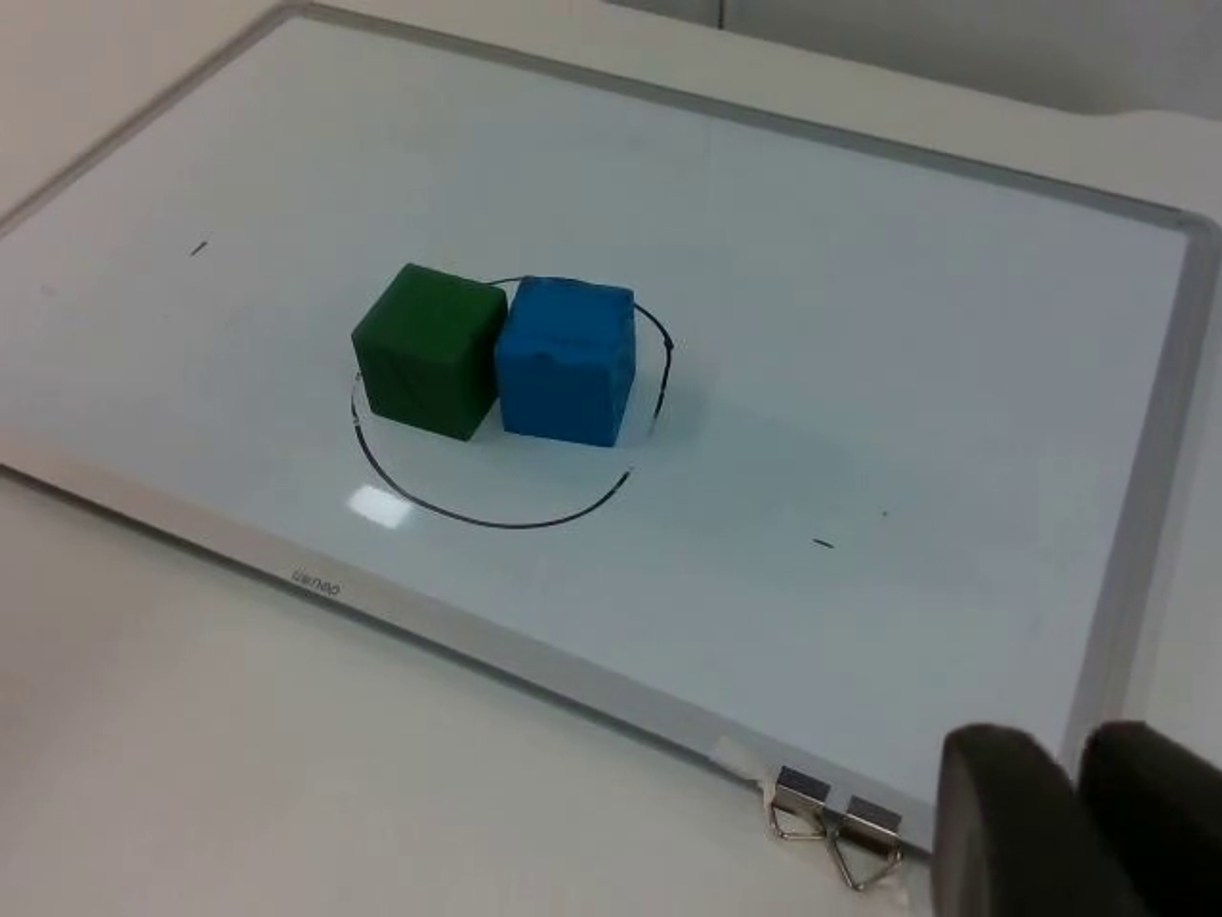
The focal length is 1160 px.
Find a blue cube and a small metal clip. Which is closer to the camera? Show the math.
Blue cube: pixel (566, 348), depth: about 47.4 cm
Small metal clip: pixel (867, 826), depth: about 38.9 cm
Comparison: 38.9 < 47.4
Closer: small metal clip
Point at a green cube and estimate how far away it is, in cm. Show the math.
Position in the image: (426, 339)
Endpoints: (408, 423), (448, 276)
Size in the image = sqrt((448 - 408)^2 + (423 - 276)^2) = 152 px
Physical size: about 6.7 cm
Distance = focal length * physical size / size in the image = 1160 * 6.7 / 152 = 51.1 cm
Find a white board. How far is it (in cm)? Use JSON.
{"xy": [919, 352], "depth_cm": 54.4}
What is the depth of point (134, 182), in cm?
64.8
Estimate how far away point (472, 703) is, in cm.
43.2
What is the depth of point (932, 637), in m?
0.441
